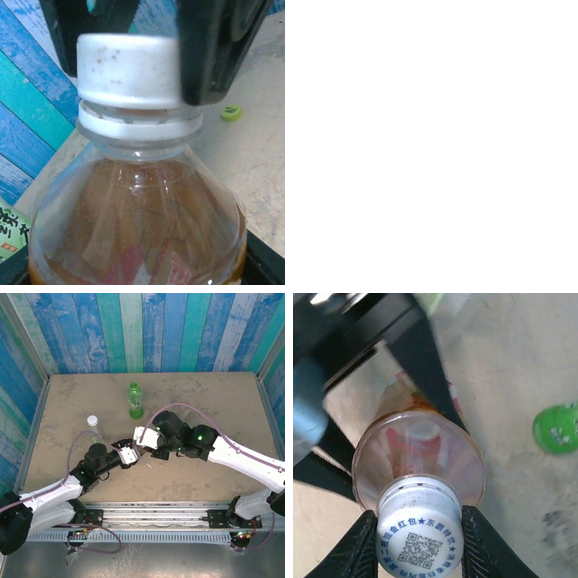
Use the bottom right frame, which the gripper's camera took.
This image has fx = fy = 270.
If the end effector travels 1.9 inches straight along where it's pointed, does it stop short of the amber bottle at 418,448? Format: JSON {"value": false}
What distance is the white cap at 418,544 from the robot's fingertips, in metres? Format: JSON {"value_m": 0.017}
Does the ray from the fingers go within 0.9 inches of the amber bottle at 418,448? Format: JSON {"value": true}
